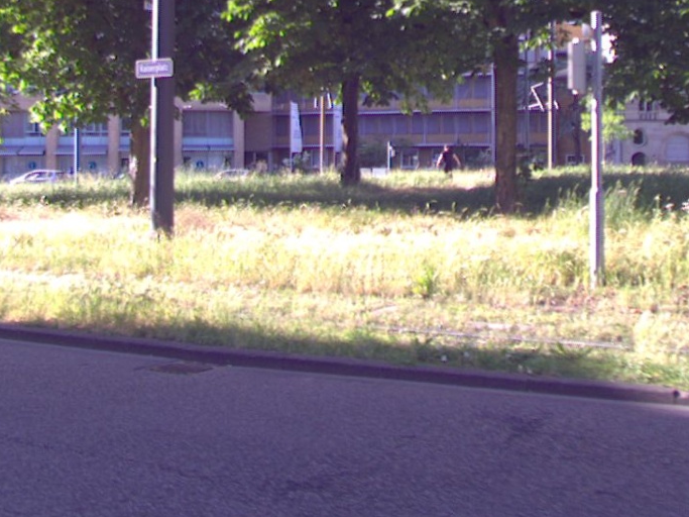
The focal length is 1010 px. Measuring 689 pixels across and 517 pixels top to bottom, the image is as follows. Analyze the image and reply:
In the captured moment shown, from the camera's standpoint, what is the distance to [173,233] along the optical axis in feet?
52.0

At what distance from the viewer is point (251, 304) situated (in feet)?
35.0

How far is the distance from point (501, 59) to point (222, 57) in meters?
9.39

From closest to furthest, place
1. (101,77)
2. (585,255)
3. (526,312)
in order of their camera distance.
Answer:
1. (526,312)
2. (585,255)
3. (101,77)

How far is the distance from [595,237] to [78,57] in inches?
459

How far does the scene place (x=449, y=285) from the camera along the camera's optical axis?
11673 millimetres

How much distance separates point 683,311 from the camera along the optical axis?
1008cm

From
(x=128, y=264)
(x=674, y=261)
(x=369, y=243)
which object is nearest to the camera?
(x=674, y=261)

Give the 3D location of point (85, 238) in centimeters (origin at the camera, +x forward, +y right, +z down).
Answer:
(1647, -414, -33)

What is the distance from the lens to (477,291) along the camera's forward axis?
1149cm

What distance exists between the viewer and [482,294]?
11483 mm

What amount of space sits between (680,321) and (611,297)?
1.67 metres

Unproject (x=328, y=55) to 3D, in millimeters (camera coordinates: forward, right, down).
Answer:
(17012, -262, -3380)

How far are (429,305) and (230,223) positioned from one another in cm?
772

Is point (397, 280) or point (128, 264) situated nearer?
point (397, 280)

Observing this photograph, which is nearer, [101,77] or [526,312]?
[526,312]

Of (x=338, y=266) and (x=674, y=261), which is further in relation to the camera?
(x=338, y=266)

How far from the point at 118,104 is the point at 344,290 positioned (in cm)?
1053

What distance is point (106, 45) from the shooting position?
2087cm

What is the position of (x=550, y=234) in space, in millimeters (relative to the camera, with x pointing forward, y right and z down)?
(13140, 2713, -308)

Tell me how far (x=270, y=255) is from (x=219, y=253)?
81 centimetres

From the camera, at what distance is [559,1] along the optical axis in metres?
14.1

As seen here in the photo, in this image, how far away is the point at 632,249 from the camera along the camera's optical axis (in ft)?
38.3
